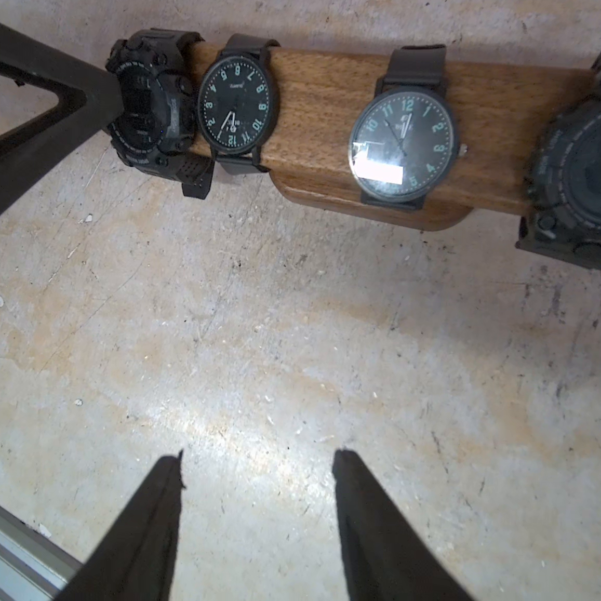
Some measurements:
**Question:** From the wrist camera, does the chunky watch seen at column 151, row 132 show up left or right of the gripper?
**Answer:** left

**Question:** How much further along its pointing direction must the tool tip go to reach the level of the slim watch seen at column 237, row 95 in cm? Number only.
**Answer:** 11.9

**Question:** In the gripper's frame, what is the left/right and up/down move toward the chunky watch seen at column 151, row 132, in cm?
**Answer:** 5.1 left / 7.4 up

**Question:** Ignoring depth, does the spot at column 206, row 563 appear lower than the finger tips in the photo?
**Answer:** yes

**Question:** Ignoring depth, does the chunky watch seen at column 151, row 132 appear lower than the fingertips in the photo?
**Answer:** no

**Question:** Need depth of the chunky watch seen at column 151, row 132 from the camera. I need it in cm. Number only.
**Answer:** 17.1

